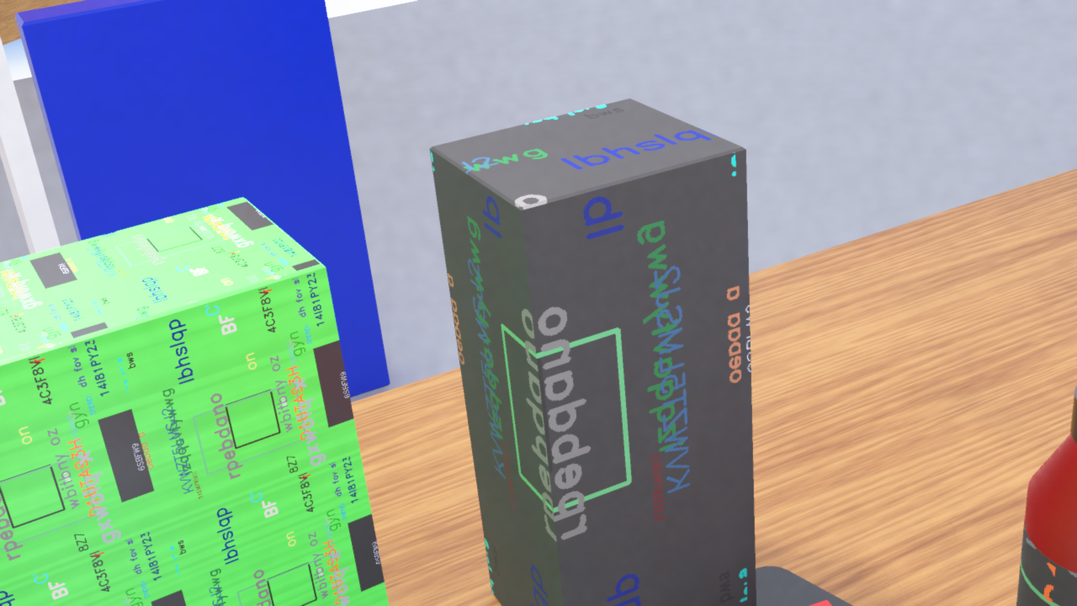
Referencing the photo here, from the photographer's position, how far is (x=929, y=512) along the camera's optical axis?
1.658 ft

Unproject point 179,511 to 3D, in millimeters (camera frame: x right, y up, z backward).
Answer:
(-85, -49, -292)

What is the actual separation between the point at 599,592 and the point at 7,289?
21.5 centimetres

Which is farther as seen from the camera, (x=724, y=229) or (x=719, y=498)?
(x=719, y=498)

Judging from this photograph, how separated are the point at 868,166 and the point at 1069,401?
227.0cm

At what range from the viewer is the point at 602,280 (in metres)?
0.369

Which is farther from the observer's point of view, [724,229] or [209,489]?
[724,229]

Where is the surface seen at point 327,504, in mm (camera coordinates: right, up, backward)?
(-53, -51, -312)

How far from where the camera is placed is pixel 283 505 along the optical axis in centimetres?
30.6

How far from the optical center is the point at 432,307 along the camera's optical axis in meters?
2.316

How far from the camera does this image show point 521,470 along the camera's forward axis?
41.0 centimetres

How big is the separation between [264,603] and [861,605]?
243 mm

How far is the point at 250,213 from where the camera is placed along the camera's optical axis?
0.324 m

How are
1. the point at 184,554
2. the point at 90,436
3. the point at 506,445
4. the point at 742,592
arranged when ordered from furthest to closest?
1. the point at 742,592
2. the point at 506,445
3. the point at 184,554
4. the point at 90,436

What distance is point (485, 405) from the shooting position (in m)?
0.426

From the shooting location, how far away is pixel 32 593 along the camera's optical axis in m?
0.280

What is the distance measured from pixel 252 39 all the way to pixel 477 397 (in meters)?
1.434
